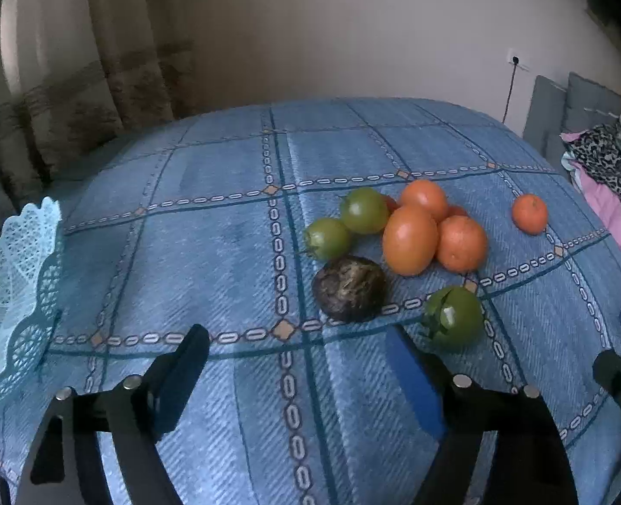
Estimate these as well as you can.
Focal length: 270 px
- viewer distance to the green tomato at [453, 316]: 11.7 centimetres
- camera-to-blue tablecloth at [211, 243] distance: 18.5 centimetres
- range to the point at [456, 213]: 17.3 centimetres
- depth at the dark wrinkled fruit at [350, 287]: 13.6 centimetres
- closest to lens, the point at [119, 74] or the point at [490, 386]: the point at [490, 386]
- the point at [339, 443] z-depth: 10.1 centimetres
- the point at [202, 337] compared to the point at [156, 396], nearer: the point at [156, 396]
